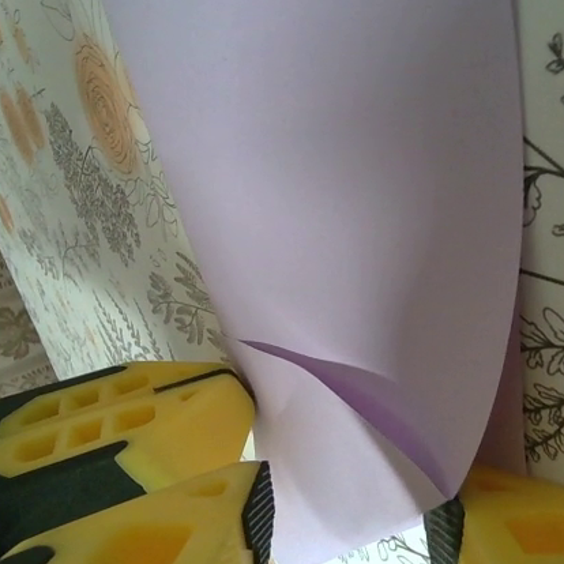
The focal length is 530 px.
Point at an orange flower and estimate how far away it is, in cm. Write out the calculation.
Location: (101, 93)
Edge pixels: (80, 41), (133, 172)
Size in the image = √((133 − 80)² + (172 − 41)²) = 141 px
True size ≈ 4.1 cm
Distance = focal length × true size / size in the image = 530 × 4.1 / 141 = 15.4 cm
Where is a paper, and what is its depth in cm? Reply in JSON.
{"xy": [331, 102], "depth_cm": 7.9}
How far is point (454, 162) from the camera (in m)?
0.067
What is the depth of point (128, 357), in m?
0.271
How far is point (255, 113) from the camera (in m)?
0.095
